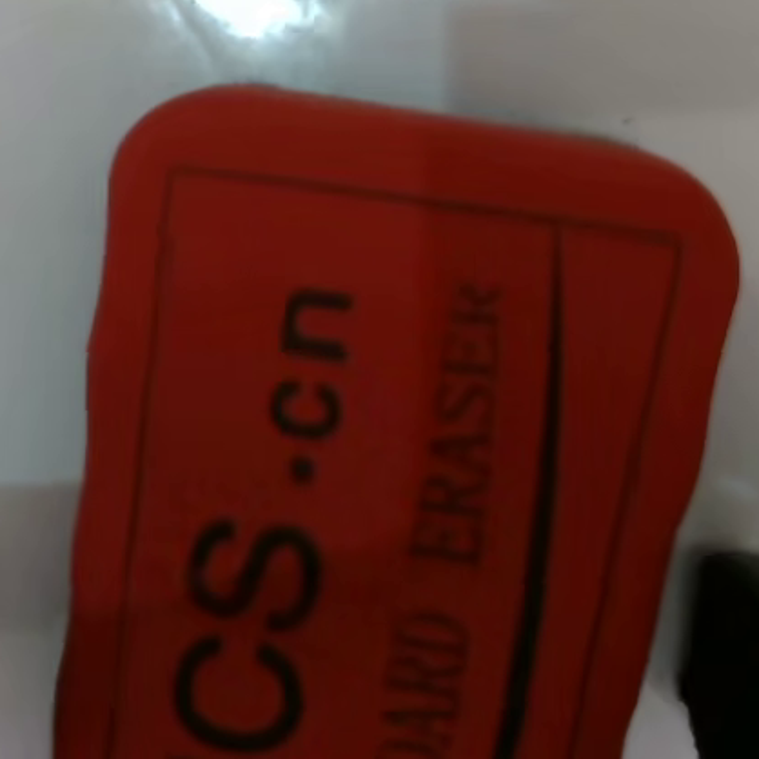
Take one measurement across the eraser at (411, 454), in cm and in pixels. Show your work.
Real size ≈ 5.5 cm
Endpoints: (90, 414), (693, 490)
Size in the image = sqrt((693 - 90)^2 + (490 - 414)^2) = 608 px
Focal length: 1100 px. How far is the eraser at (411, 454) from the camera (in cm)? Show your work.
Depth = focal length * real size / size in the image = 1100 * 5.5 / 608 = 10.0 cm
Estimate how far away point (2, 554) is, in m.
0.134
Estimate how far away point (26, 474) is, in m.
0.131
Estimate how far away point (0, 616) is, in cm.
13.6
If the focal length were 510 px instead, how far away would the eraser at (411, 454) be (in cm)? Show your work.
Depth = focal length * real size / size in the image = 510 * 5.5 / 608 = 4.6 cm
